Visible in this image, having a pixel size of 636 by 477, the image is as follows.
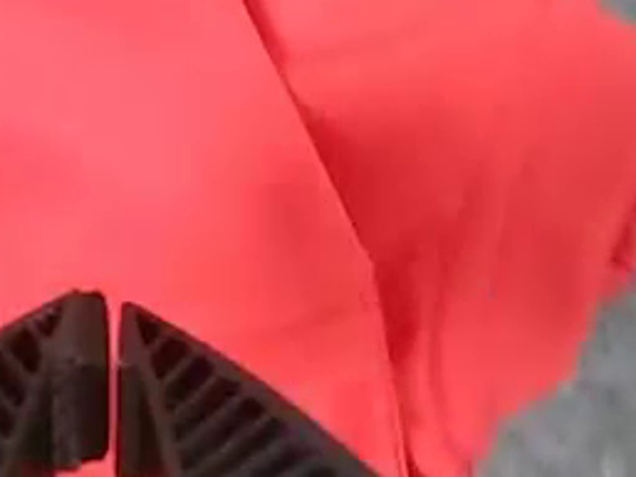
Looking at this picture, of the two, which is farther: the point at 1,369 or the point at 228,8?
the point at 228,8

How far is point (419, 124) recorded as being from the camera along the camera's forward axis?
0.202 m

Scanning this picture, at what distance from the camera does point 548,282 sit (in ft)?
0.673

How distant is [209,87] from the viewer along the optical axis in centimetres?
19.4

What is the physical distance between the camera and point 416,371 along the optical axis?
0.663ft

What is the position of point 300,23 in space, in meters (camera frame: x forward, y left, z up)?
(0.198, 0.003, 0.039)

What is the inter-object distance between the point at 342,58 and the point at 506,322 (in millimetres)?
55

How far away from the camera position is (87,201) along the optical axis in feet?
0.639

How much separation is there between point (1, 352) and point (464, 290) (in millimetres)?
104

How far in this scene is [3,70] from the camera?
189 millimetres

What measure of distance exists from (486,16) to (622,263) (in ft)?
0.172

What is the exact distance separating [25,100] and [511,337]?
95 millimetres

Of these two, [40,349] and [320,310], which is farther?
[320,310]

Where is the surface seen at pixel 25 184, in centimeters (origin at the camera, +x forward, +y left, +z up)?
(19.3, 5.1, 0.9)

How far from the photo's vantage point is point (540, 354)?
0.673 ft

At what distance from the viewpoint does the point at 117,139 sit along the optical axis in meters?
0.193

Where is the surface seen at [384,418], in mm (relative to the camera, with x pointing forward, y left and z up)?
(201, -11, -31)

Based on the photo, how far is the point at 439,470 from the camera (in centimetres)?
20.6

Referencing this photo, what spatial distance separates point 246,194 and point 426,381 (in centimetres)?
4.6

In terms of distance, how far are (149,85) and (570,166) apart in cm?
7.6
